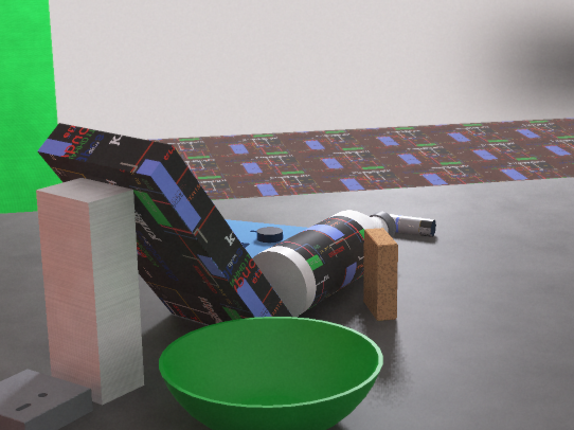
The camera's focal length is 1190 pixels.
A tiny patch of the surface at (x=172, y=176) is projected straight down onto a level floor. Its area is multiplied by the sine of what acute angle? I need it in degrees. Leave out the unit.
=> 0
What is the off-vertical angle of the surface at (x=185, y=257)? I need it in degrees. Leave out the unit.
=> 38
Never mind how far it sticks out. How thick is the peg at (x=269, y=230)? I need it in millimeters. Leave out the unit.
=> 27
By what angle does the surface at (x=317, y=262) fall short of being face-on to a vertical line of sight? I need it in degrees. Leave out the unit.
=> 54
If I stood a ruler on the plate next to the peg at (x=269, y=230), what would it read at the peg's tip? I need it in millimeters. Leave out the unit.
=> 9
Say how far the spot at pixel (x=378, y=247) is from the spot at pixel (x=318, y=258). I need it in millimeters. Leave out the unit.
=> 56
